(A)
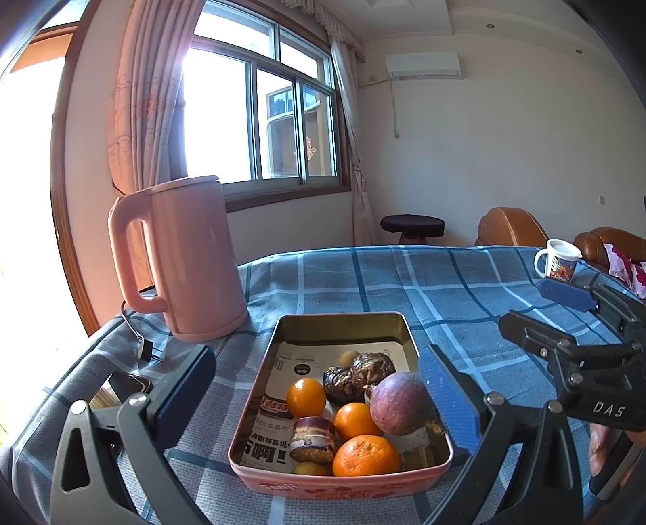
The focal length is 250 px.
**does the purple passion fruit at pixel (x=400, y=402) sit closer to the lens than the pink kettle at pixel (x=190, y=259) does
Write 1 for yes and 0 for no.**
1

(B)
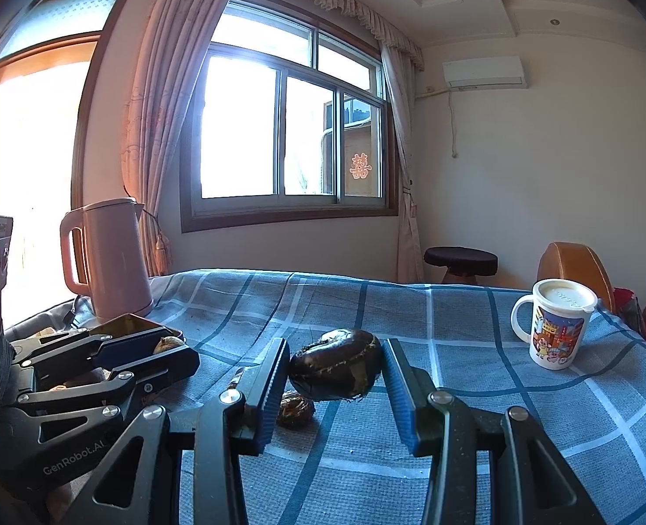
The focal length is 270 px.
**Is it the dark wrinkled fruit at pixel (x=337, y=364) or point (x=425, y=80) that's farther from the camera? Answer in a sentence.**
Between the dark wrinkled fruit at pixel (x=337, y=364) and point (x=425, y=80), the one lying at greater depth is point (x=425, y=80).

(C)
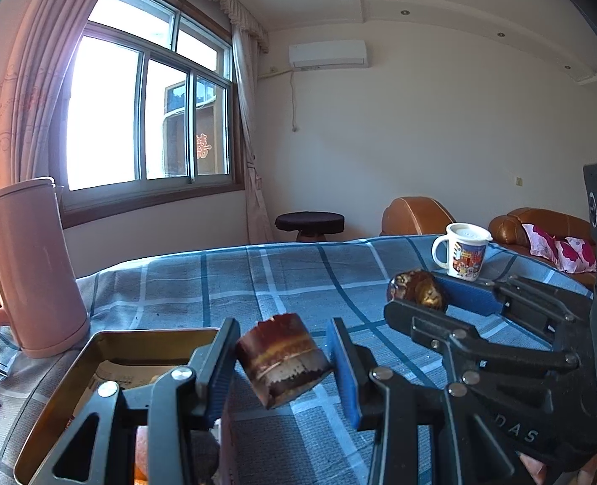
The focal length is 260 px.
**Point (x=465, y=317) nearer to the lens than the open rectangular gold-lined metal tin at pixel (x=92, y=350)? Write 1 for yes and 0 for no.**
0

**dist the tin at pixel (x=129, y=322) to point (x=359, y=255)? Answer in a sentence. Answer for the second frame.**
Point (x=359, y=255) lies at a distance from the tin at pixel (x=129, y=322) of about 184.6 centimetres.

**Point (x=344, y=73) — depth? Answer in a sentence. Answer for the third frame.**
Looking through the camera, point (x=344, y=73) is about 217.8 centimetres away.

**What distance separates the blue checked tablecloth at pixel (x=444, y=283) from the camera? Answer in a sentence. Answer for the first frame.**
The camera is separated from the blue checked tablecloth at pixel (x=444, y=283) by 41.4 centimetres.

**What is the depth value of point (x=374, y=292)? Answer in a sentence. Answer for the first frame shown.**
In camera coordinates, point (x=374, y=292) has a depth of 40.7 centimetres.

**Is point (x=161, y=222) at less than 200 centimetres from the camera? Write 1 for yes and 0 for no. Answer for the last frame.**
1

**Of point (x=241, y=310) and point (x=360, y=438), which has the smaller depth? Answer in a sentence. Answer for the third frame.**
The nearer to the camera, of point (x=241, y=310) and point (x=360, y=438), is point (x=360, y=438).

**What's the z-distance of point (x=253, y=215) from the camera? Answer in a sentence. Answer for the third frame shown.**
From the lens, point (x=253, y=215) is about 244.8 centimetres away.

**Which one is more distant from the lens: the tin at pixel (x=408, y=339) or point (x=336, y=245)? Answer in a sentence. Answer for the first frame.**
From the camera's viewpoint, the farther of the tin at pixel (x=408, y=339) and point (x=336, y=245) is point (x=336, y=245).

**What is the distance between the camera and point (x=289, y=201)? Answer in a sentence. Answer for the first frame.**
From where the picture was taken, point (x=289, y=201) is about 161.6 centimetres away.

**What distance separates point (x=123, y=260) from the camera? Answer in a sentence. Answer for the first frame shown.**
The estimated depth of point (x=123, y=260) from the camera is 23.9 centimetres.

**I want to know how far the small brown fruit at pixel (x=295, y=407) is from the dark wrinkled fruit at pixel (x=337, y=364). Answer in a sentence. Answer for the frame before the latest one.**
A string stretched from the small brown fruit at pixel (x=295, y=407) to the dark wrinkled fruit at pixel (x=337, y=364) would measure 14.0 centimetres.

